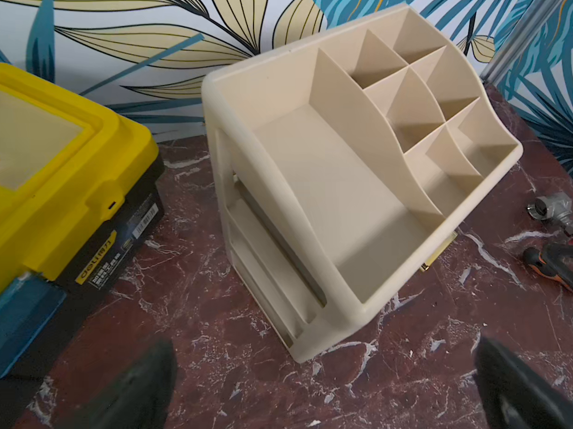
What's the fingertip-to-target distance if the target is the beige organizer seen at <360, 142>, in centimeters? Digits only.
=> 17
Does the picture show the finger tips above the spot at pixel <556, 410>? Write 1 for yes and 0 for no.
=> 1
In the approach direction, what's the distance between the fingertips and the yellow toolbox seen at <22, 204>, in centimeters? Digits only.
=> 13
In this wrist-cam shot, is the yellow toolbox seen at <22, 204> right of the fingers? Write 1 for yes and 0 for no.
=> 0
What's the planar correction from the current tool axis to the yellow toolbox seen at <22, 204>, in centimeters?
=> 22 to the left, 3 down
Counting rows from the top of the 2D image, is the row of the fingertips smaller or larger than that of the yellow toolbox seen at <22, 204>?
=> larger
